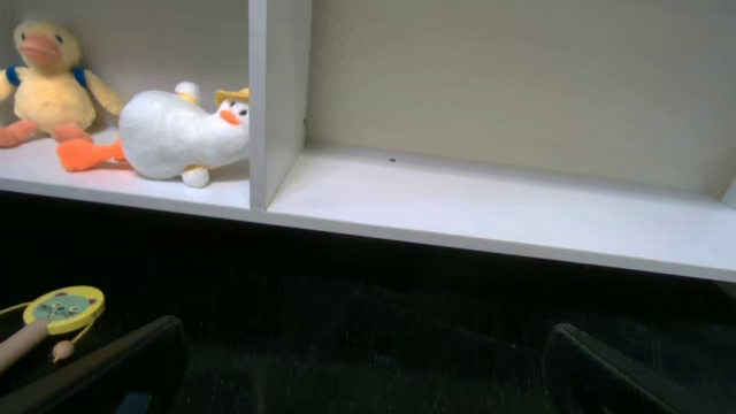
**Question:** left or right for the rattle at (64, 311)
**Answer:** left

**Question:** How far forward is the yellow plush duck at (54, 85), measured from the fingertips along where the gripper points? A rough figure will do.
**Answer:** ~31 centimetres

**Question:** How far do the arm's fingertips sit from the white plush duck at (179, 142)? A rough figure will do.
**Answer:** ~29 centimetres

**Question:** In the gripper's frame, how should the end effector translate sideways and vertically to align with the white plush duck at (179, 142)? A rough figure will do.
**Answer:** 16 centimetres left / 3 centimetres down

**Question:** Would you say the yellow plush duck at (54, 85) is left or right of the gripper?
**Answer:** left

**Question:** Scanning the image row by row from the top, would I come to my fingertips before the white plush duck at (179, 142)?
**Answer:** no

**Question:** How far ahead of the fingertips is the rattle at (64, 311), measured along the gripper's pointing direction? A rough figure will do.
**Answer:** ~15 centimetres

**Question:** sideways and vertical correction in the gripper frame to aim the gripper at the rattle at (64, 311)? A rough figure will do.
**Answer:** 25 centimetres left / 14 centimetres down

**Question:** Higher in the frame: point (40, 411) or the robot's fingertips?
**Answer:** the robot's fingertips

